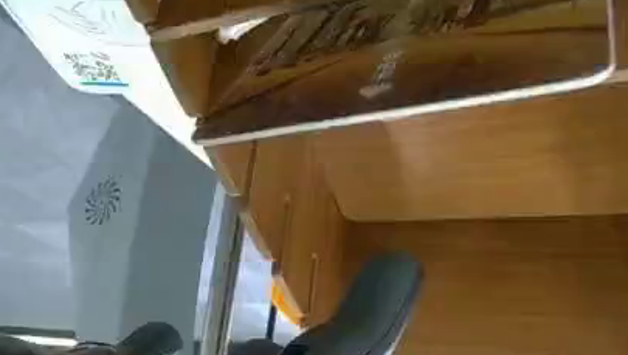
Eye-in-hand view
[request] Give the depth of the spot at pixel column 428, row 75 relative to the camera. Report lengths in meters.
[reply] 0.093 m
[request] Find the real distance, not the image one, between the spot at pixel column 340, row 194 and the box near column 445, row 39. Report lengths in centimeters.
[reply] 13.2 cm
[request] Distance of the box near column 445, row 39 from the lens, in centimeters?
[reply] 10.1 cm
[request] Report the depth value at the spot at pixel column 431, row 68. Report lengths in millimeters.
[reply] 94 mm
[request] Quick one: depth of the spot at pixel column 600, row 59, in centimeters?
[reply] 7.8 cm
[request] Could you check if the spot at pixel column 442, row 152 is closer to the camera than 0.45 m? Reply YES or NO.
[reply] YES
